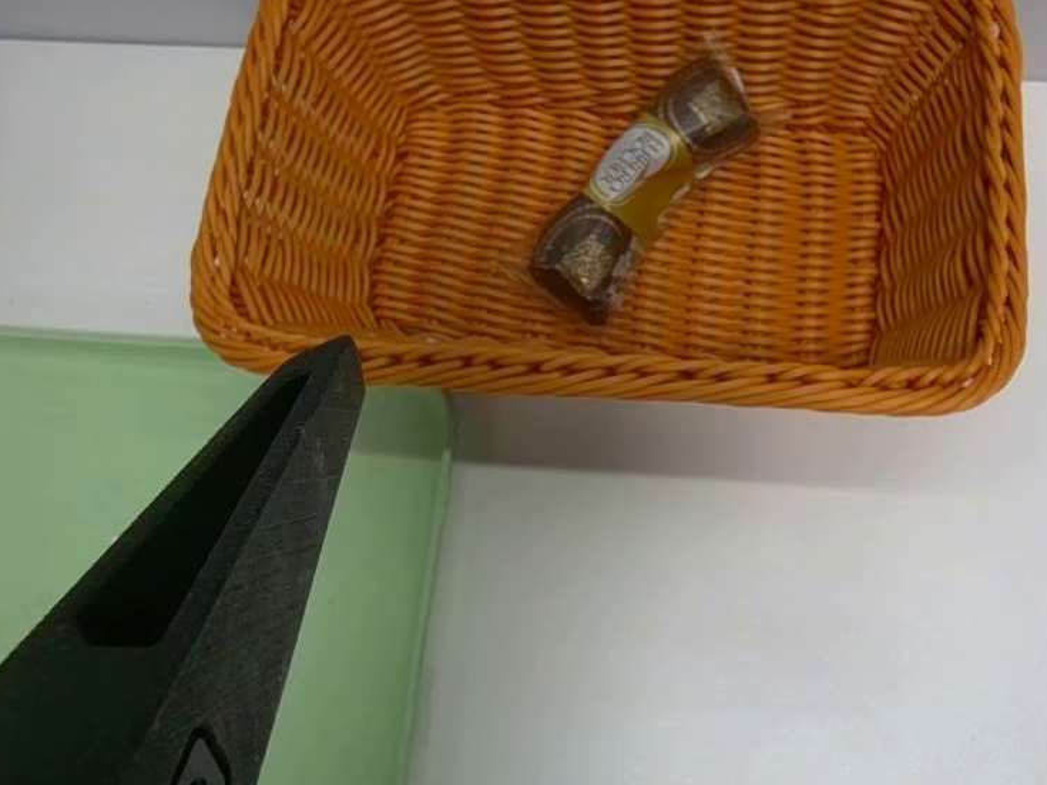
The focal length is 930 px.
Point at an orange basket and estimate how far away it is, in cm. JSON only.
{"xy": [469, 44], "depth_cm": 41.2}
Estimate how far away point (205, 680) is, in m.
0.07
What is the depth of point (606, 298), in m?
0.38
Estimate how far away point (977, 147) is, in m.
0.34
